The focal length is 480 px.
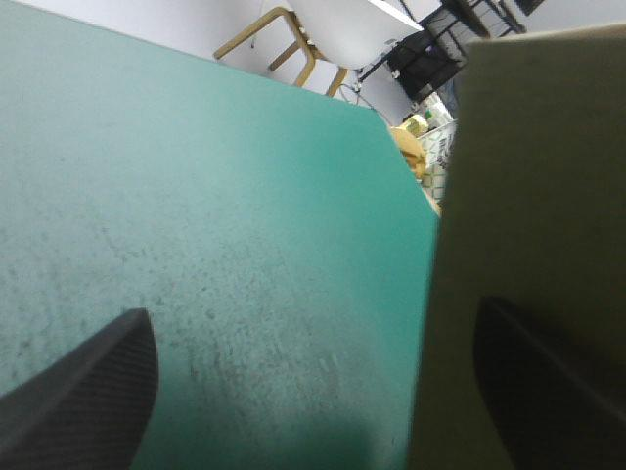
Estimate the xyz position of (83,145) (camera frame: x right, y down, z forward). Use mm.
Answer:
(-204, -59, 440)

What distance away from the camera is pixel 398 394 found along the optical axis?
1.844 ft

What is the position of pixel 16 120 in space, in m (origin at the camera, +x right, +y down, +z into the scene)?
(-0.243, -0.074, 0.405)

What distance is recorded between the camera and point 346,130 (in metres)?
0.874

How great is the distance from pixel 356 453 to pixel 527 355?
0.427 m

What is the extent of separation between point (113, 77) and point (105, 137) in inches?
3.55

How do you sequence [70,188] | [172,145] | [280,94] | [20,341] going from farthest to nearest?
[280,94], [172,145], [70,188], [20,341]

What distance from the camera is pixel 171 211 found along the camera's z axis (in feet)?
1.548

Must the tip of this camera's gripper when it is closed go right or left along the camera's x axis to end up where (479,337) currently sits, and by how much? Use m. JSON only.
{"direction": "right", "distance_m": 0.039}

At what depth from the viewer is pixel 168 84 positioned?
22.71 inches

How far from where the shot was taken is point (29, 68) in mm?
444

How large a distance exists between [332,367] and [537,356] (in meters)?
0.441

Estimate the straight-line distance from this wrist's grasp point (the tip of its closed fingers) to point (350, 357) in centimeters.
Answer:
44.0

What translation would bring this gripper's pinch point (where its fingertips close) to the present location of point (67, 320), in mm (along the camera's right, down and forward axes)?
(-173, 47, 226)

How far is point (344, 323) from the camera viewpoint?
22.18 inches

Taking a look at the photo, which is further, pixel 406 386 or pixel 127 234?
pixel 406 386

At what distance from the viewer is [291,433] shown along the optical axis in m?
0.428

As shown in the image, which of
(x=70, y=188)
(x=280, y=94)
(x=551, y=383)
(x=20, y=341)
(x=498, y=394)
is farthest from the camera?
(x=280, y=94)

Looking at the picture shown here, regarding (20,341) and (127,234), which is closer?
(20,341)

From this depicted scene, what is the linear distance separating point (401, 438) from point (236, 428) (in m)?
0.216

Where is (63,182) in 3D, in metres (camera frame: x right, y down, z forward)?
(-0.204, -0.023, 0.404)

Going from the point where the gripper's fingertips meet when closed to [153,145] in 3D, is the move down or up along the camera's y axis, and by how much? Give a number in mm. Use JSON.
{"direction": "up", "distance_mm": 99}

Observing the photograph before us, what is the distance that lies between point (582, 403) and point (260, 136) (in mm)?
607

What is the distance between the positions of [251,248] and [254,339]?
0.105m

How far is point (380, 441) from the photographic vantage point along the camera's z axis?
1.640ft

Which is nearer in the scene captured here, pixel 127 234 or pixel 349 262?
pixel 127 234

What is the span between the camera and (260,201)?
1.903ft
